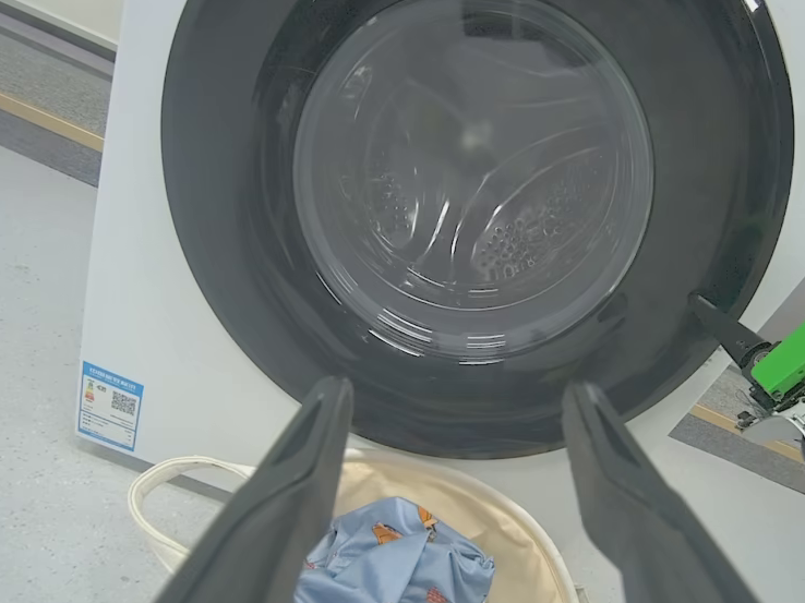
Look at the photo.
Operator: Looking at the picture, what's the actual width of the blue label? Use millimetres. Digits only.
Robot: 73
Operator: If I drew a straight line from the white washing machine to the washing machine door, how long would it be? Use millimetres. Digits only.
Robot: 135
